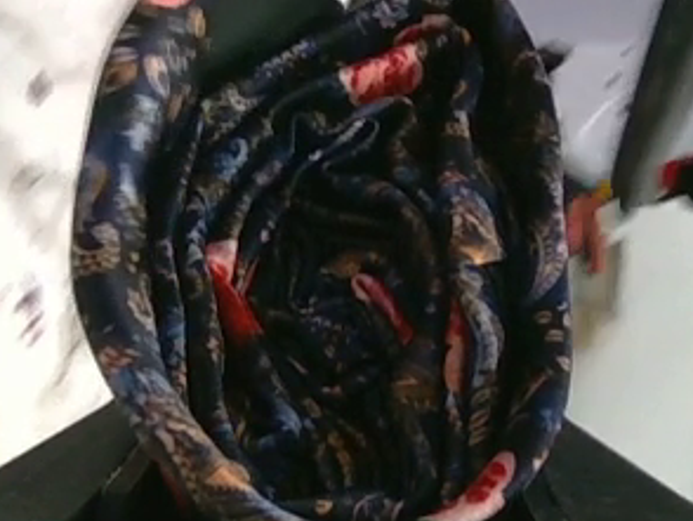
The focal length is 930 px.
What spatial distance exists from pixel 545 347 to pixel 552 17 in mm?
814

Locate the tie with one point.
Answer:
(340, 310)

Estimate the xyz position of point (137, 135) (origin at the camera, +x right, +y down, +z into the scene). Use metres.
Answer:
(-0.021, -0.013, 0.094)

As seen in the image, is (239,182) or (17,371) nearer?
(239,182)

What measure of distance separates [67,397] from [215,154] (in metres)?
0.285

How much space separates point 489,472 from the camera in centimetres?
8.5

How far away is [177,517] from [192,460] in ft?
0.073

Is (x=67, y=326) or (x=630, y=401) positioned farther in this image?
(x=630, y=401)

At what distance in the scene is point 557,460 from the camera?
0.091 meters

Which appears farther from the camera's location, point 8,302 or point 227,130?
point 8,302

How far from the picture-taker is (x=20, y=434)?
13.63 inches

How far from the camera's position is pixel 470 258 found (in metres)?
0.097

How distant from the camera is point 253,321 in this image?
0.101m

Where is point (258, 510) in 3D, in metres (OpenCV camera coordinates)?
(-0.007, 0.020, 0.074)

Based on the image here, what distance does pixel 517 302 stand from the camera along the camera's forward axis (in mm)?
95

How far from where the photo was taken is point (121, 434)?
0.324ft

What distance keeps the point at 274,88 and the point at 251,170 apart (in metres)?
0.011

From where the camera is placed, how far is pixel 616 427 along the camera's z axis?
247.5cm
